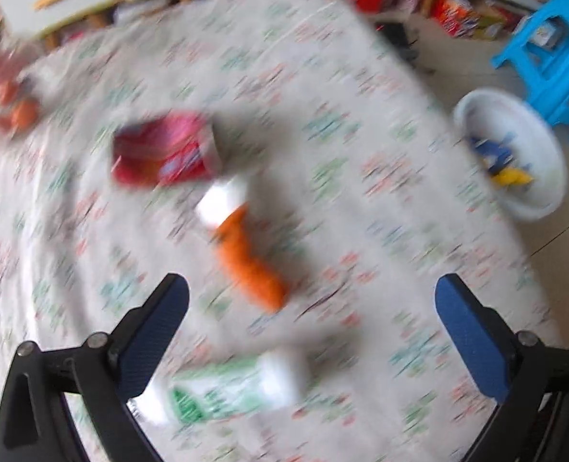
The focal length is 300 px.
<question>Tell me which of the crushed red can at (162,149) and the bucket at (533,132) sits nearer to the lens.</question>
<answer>The crushed red can.</answer>
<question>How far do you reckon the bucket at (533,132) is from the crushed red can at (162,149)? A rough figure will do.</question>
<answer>46 cm.</answer>
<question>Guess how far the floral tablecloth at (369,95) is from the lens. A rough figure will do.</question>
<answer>26 cm.</answer>
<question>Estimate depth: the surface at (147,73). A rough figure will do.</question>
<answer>26 cm.</answer>
